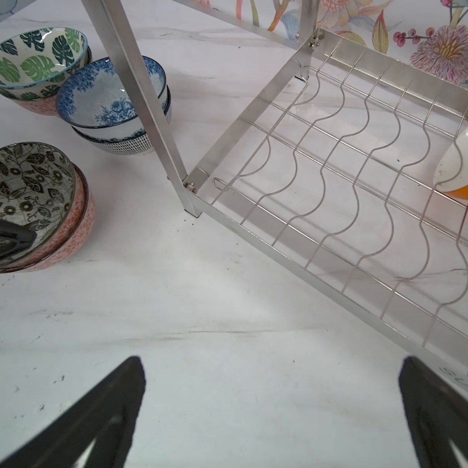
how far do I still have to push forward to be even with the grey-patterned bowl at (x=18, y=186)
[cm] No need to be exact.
approx. 18 centimeters
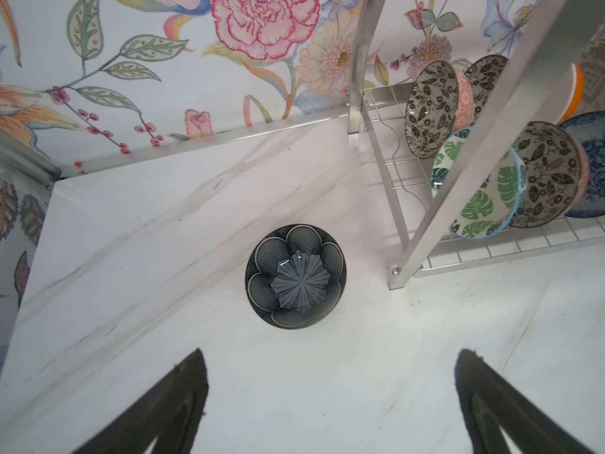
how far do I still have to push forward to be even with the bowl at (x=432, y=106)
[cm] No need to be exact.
approx. 36 centimeters
